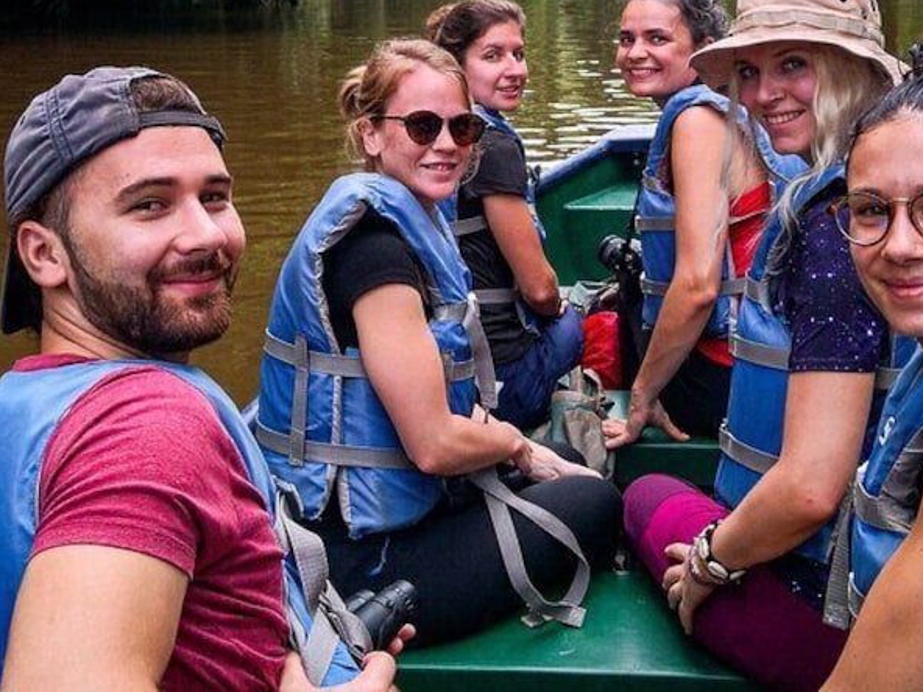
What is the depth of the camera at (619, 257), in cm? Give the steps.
Edge pixels: (596, 254), (640, 254)
Physical size: about 12.8 cm
Size in the image = 640 - 596 = 44 px
Focal length: about 1320 px
Depth = focal length * physical size / size in the image = 1320 * 12.8 / 44 = 384.0 cm
